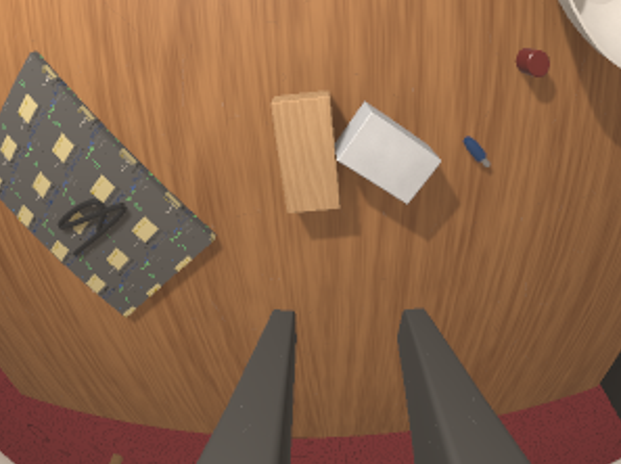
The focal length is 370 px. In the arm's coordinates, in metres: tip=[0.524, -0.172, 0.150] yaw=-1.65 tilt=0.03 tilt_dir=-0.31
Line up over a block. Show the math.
Block: pixel (306, 151)
Going straight down, the gripper lands at: (331, 158)
Error right in the image ≈ -0.018 m
Error up in the image ≈ 0.006 m
Image right, in the arm's axes = (cos(yaw), sin(yaw)) = (cos(-1.65), sin(-1.65)) = (-0.079, -0.997)
Image up, in the arm's axes = (-sin(yaw), cos(yaw)) = (0.997, -0.079)
Move = error right × image right + error up × image up = -0.018 × (-0.079, -0.997) + 0.006 × (0.997, -0.079) = (0.007, 0.017) m
Target = tip + move = (0.524, -0.172) + (0.007, 0.017) = (0.531, -0.155) m
Distance to move = √(0.007² + 0.017²) = 0.018 m
Lined up already (within 0.02 m)? 0.018 < 0.02, so yes
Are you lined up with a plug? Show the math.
Plug: pixel (475, 151)
Going straight down, the gripper lands at: (331, 158)
Error right in the image ≈ 0.115 m
Error up in the image ≈ 0.003 m
Image right, in the arm's axes = (cos(yaw), sin(yaw)) = (cos(-1.65), sin(-1.65)) = (-0.079, -0.997)
Image up, in the arm's axes = (-sin(yaw), cos(yaw)) = (0.997, -0.079)
Move = error right × image right + error up × image up = 0.115 × (-0.079, -0.997) + 0.003 × (0.997, -0.079) = (-0.006, -0.115) m
Target = tip + move = (0.524, -0.172) + (-0.006, -0.115) = (0.518, -0.287) m
Distance to move = √((-0.006)² + (-0.115)²) = 0.115 m
Lined up (within 0.02 m)? 0.115 ≥ 0.02, so no
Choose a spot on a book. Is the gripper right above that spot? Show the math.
Book: pixel (80, 166)
Going straight down, the gripper lands at: (331, 158)
Error right in the image ≈ -0.218 m
Error up in the image ≈ -0.008 m
Image right, in the arm's axes = (cos(yaw), sin(yaw)) = (cos(-1.65), sin(-1.65)) = (-0.079, -0.997)
Image up, in the arm's axes = (-sin(yaw), cos(yaw)) = (0.997, -0.079)
Move = error right × image right + error up × image up = -0.218 × (-0.079, -0.997) + (-0.008) × (0.997, -0.079) = (0.009, 0.218) m
Target = tip + move = (0.524, -0.172) + (0.009, 0.218) = (0.533, 0.046) m
Distance to move = √(0.009² + 0.218²) = 0.218 m
Lined up (within 0.02 m)? 0.218 ≥ 0.02, so no
